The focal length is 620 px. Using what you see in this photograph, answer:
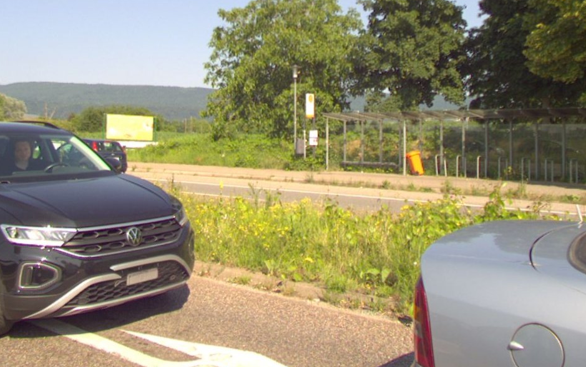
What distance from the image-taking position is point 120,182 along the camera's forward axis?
208 inches

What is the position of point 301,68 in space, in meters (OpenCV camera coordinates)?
(0.48, -6.16, 34.00)

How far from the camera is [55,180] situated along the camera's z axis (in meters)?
5.06

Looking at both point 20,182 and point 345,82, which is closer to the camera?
point 20,182

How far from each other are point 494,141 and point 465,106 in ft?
10.3

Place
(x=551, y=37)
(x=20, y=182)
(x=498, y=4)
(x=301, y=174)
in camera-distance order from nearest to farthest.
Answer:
(x=20, y=182), (x=551, y=37), (x=301, y=174), (x=498, y=4)

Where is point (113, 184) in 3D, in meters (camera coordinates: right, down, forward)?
(-1.50, 0.01, 5.14)

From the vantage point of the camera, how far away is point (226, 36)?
1480 inches

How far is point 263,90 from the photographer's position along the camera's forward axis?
113 feet

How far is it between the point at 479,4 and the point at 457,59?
531 cm

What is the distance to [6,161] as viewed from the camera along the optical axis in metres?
6.05

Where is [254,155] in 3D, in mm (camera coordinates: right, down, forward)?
(-1881, -1353, 30550)

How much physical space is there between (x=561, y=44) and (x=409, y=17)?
1081 cm

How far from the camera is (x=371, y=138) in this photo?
32921 mm

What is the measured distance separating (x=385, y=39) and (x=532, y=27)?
29.5ft

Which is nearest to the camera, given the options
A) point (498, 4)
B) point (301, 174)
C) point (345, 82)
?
point (301, 174)

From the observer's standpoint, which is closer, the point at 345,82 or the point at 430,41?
the point at 430,41

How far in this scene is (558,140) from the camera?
2903 cm

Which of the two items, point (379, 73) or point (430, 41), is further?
point (379, 73)

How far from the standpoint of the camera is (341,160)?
29.2 meters

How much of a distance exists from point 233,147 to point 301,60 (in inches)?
227

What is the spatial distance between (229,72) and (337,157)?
9.62m

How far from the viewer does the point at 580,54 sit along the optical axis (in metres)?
21.4
